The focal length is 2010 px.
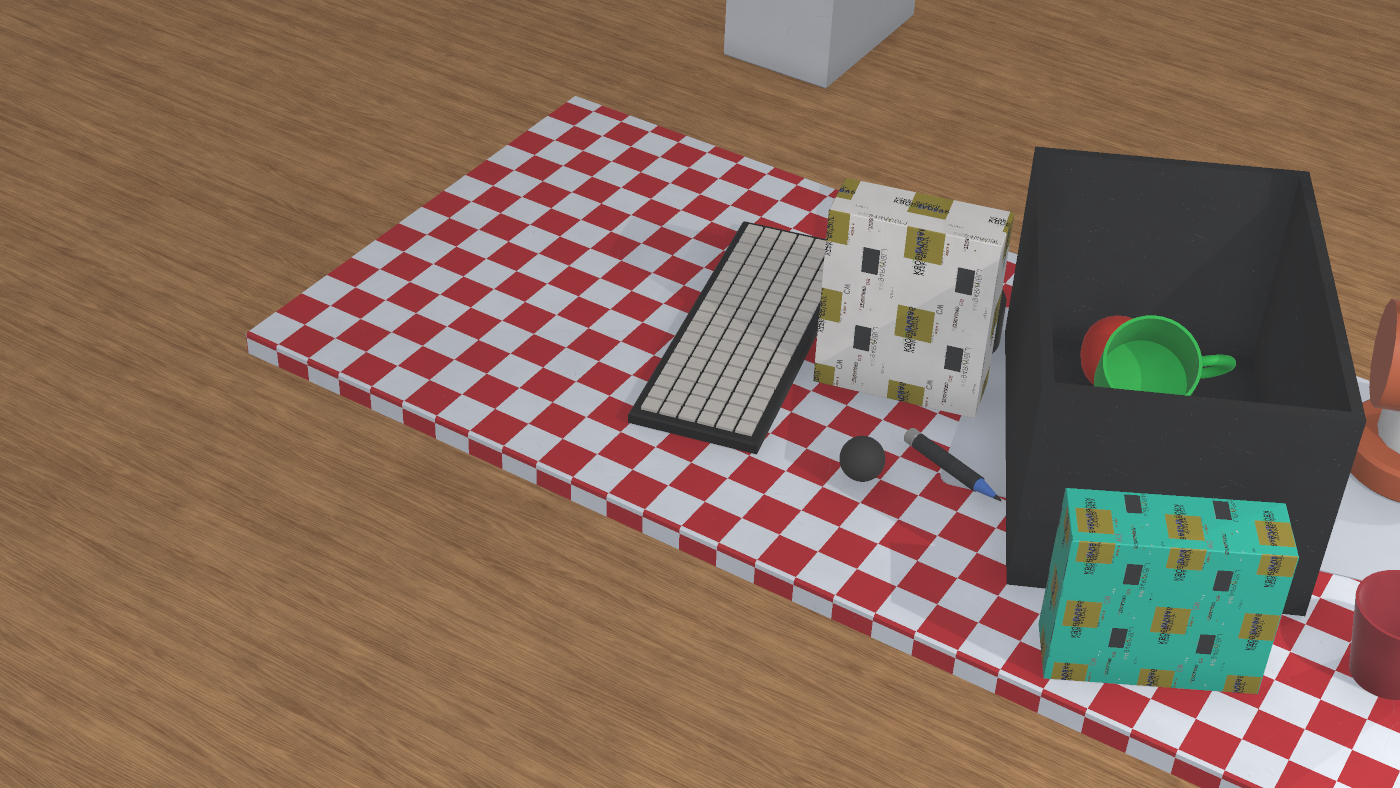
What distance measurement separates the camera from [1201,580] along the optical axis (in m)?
1.604

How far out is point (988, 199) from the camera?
11.283 ft

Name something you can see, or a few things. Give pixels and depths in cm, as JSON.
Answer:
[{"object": "ball", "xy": [862, 458], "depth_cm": 184.6}, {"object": "marker", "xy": [948, 463], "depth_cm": 187.7}]

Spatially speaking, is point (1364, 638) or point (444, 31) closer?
point (1364, 638)

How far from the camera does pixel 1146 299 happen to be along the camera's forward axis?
2.012 metres

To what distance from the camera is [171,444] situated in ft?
9.371

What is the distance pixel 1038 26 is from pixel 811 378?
2.138 meters

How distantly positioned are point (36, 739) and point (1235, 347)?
1.470 metres

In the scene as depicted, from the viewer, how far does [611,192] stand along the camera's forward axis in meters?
2.246

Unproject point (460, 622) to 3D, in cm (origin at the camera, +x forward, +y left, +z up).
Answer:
(260.1, 31.0, -29.6)

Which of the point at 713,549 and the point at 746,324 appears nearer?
the point at 713,549

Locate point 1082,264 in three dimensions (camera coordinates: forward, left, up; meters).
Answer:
(1.995, -0.380, 0.129)

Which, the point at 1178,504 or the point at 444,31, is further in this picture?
the point at 444,31

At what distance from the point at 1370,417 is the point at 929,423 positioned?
41.9 centimetres

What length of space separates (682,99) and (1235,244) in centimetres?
183.5

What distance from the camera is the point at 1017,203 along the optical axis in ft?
11.261

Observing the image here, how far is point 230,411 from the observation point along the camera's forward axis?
9.576ft

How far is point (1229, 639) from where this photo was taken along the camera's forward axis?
5.387 ft
